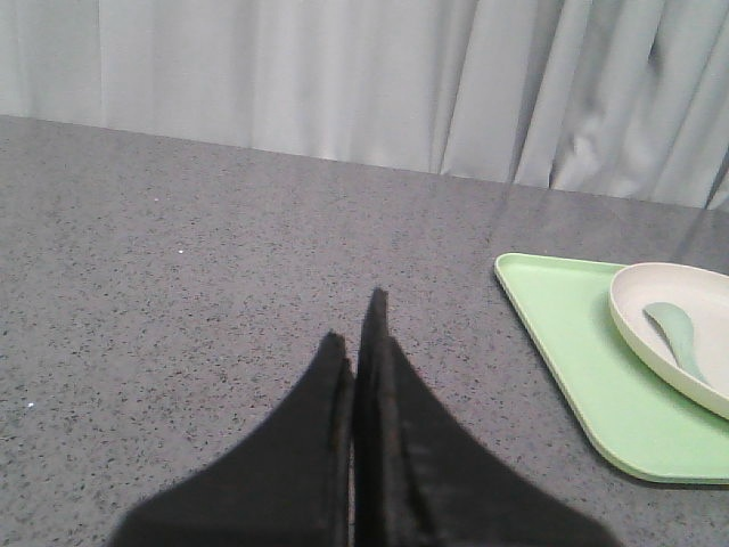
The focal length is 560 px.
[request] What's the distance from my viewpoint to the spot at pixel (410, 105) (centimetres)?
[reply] 74.0 cm
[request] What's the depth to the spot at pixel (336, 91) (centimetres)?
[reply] 72.3 cm
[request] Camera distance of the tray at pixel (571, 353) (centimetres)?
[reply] 45.6 cm
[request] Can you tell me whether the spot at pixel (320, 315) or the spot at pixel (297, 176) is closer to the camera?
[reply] the spot at pixel (320, 315)
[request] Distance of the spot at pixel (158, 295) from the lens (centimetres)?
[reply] 43.2 cm
